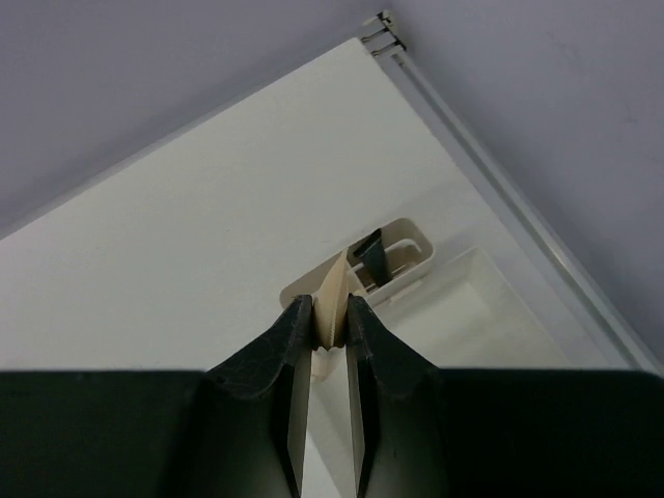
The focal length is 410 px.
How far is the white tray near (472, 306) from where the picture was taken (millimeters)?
421
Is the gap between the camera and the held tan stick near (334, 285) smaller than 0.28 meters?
Yes
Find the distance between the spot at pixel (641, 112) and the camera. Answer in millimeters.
305
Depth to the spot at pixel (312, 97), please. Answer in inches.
21
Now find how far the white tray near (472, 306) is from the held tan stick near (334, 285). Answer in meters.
0.33
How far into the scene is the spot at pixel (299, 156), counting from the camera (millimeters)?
519
